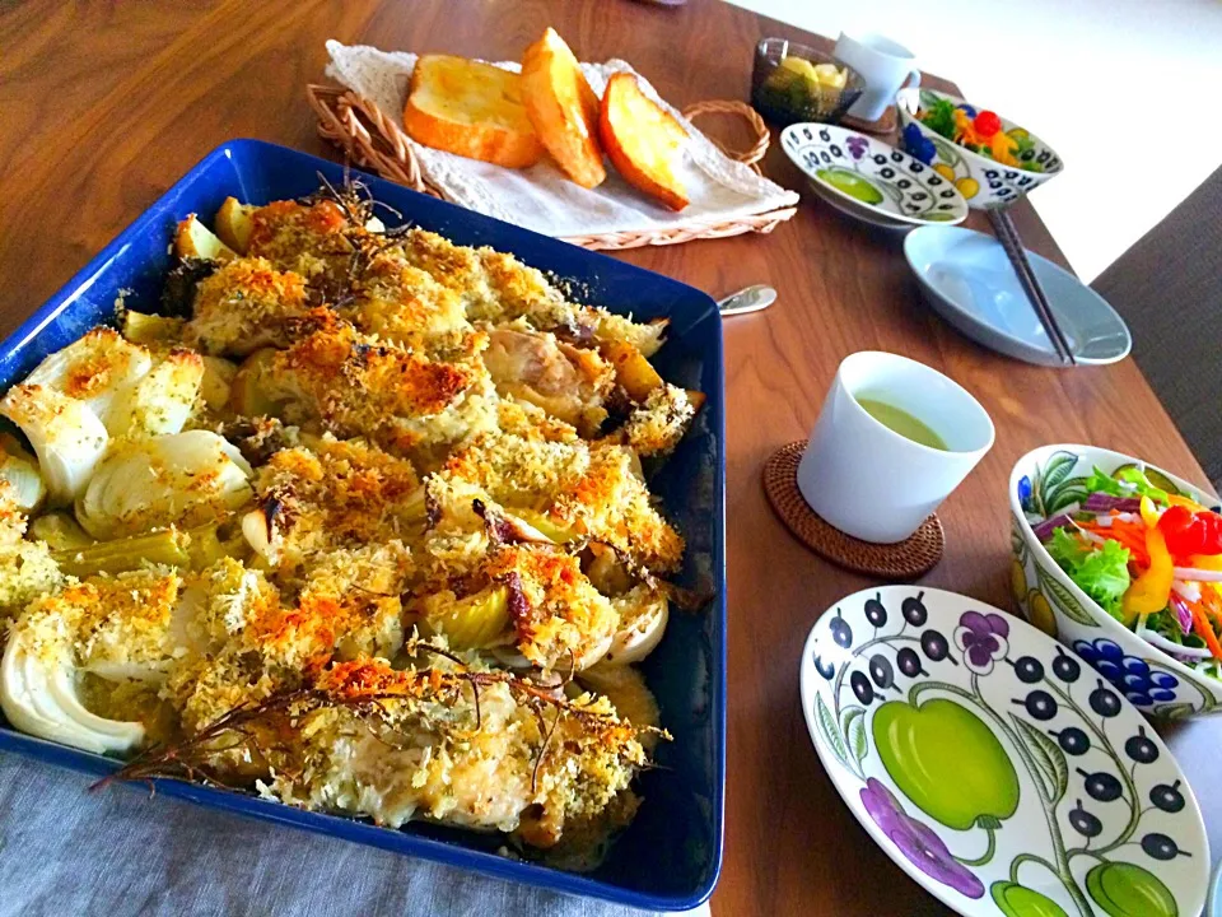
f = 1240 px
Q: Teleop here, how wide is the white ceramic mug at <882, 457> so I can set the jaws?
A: Approximately 3 in
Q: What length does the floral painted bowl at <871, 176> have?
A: Approximately 6 in
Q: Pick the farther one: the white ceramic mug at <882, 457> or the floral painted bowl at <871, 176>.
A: The floral painted bowl
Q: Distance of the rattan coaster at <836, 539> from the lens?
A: Approximately 25 in
